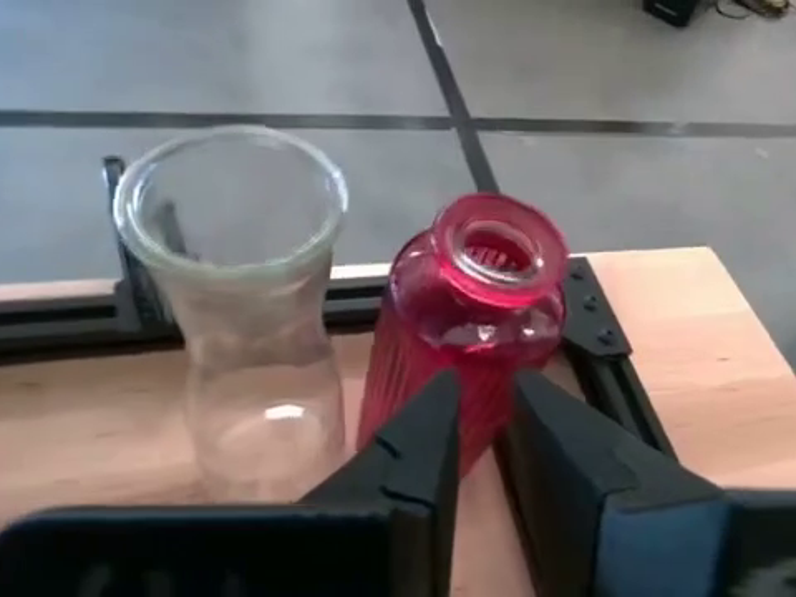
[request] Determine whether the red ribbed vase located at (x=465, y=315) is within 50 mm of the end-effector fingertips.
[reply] yes
